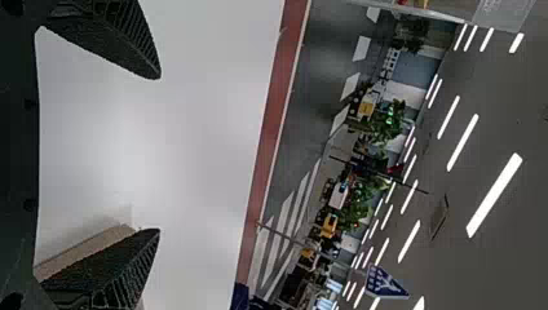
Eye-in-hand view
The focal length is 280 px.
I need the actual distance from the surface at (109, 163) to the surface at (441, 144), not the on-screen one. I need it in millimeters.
roughly 8030 millimeters

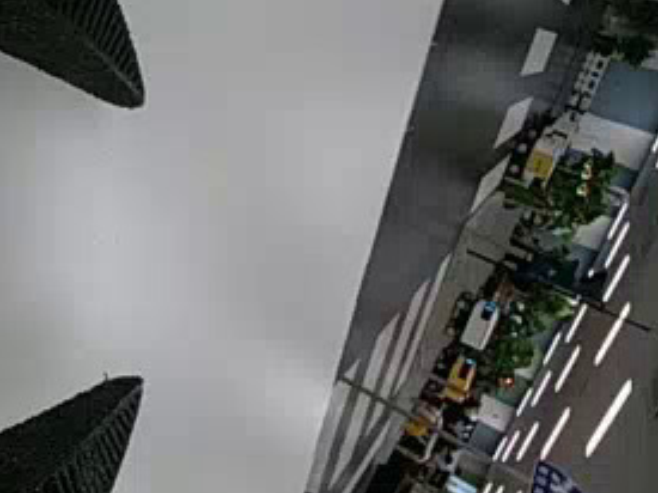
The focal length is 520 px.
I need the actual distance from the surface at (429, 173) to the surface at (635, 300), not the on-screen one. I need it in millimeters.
roughly 5089 millimeters

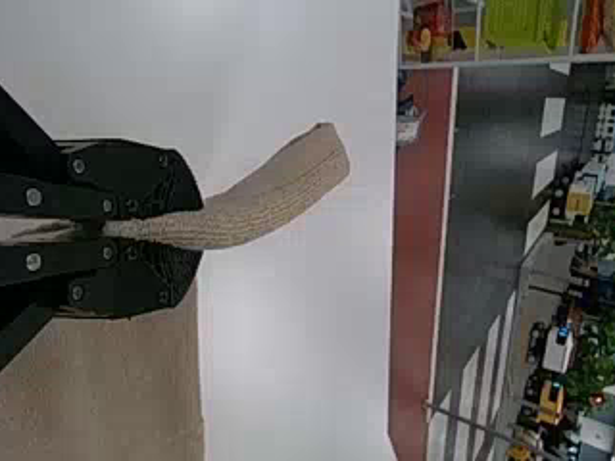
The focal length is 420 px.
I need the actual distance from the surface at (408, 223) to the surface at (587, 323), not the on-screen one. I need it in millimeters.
roughly 7929 millimeters

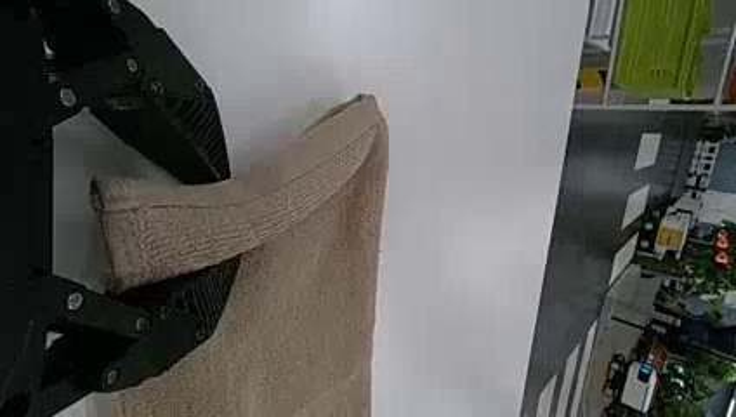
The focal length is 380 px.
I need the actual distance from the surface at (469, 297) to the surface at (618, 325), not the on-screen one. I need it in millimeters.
roughly 7625 millimeters

